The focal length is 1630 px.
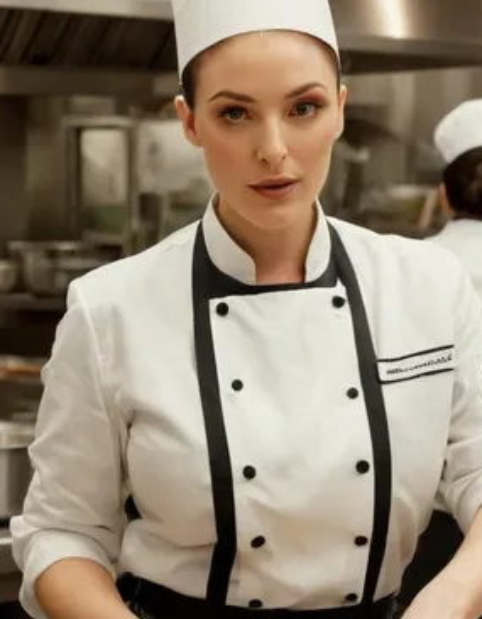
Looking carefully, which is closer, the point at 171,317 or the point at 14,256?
the point at 171,317

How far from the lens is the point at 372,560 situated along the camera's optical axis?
1910mm

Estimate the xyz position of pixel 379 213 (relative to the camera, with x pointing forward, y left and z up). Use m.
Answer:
(5.52, -0.47, 0.32)

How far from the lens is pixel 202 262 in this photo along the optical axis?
76.9 inches

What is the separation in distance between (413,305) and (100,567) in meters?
0.48

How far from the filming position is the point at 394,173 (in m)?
5.53

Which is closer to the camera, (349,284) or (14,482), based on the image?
(349,284)

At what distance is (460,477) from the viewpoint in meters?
1.93

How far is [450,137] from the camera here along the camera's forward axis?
424 centimetres

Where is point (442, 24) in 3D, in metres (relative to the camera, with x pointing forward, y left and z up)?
(4.29, -0.53, 0.74)

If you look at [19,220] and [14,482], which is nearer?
[14,482]

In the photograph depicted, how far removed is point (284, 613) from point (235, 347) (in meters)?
0.31

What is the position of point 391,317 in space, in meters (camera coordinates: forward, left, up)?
(1.94, -0.18, -0.01)

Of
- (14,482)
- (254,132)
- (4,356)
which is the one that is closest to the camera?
(254,132)

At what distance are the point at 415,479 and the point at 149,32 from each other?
9.36 feet

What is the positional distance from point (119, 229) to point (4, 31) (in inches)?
42.5

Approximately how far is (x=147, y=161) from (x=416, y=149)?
941 millimetres

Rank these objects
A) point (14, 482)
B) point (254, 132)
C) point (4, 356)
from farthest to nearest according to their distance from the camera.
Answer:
point (4, 356) → point (14, 482) → point (254, 132)

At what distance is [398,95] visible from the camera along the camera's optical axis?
553 centimetres

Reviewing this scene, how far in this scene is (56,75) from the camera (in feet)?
15.1

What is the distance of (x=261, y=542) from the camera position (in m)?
1.86

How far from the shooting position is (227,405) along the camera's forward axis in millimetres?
1864

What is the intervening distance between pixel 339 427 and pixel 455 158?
2.44m
